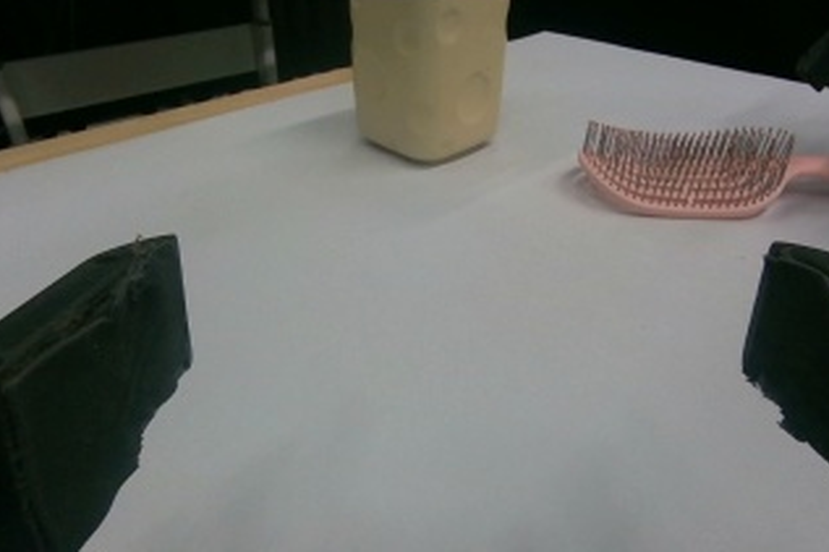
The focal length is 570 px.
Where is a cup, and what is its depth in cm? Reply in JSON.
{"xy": [430, 11], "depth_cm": 32.0}
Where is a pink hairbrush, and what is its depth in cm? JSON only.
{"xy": [712, 173], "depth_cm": 33.2}
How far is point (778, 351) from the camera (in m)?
0.085
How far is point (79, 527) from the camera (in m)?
0.063
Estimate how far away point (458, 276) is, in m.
0.273
